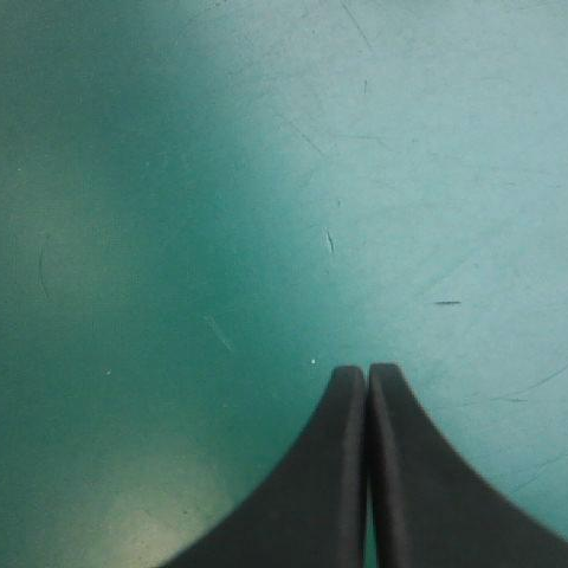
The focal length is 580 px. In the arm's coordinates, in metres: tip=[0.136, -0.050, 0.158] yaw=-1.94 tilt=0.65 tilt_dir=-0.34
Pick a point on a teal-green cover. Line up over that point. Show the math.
Teal-green cover: at (522, 178)
Spot straight below the gripper: (375, 417)
Offset right in the picture ~ 0.060 m
Offset up in the picture ~ 0.089 m
Picture right, in the arm's axes = (cos(yaw), sin(yaw)) = (cos(-1.94), sin(-1.94)) = (-0.361, -0.933)
Picture up, in the arm's axes = (-sin(yaw), cos(yaw)) = (0.933, -0.361)
Move = offset right * picture right + offset up * picture up = 0.060 * (-0.361, -0.933) + 0.089 * (0.933, -0.361) = (0.061, -0.088) m
New position = tip + move = (0.136, -0.050) + (0.061, -0.088) = (0.197, -0.138) m
Distance to move = sqrt(0.061**2 + (-0.088)**2) = 0.107 m
Lined up already (within 0.02 m)? 0.107 >= 0.02, so no
